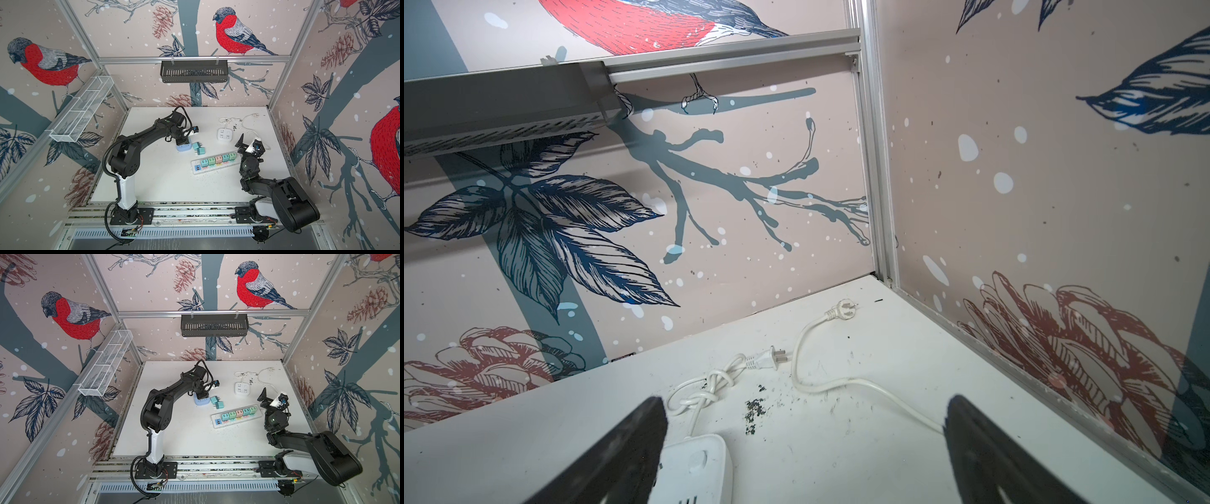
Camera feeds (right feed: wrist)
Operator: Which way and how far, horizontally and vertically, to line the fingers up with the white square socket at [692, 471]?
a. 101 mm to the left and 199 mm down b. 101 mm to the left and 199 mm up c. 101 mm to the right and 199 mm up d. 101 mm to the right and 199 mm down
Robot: a. 101 mm to the left and 199 mm down
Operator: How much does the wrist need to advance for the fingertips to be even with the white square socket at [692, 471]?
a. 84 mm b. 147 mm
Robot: a. 84 mm
